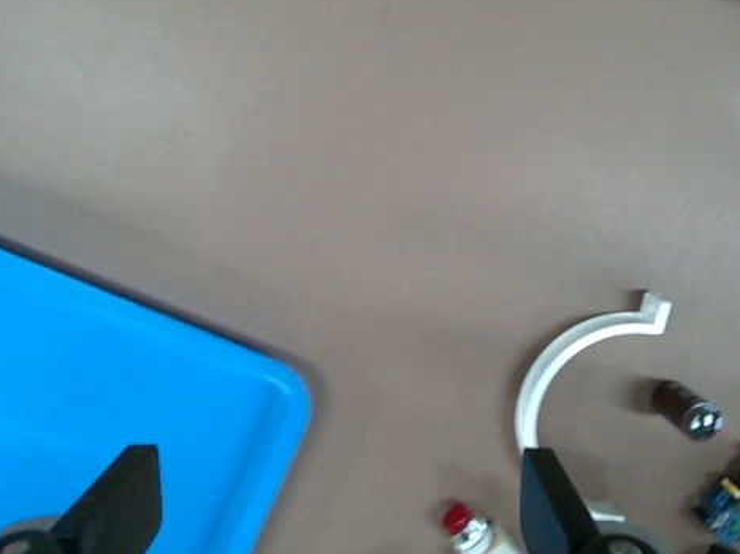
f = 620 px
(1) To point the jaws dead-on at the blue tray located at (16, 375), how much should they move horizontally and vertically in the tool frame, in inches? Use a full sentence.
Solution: The in-plane displacement from the gripper axis to the blue tray located at (16, 375) amounts to 10.0in to the left and 2.2in down.
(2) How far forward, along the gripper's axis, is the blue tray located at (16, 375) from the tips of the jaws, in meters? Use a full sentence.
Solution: The approach-axis offset between the TCP and the blue tray located at (16, 375) is 0.276m.
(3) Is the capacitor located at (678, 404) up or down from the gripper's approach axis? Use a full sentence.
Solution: To aim directly at the capacitor located at (678, 404), the end effector must shift, in its own frame, down.
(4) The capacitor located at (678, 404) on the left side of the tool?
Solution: No.
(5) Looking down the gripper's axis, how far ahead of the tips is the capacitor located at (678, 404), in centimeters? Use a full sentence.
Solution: Measured along the approach axis, the fingertips are short of the capacitor located at (678, 404) by 27.5cm.
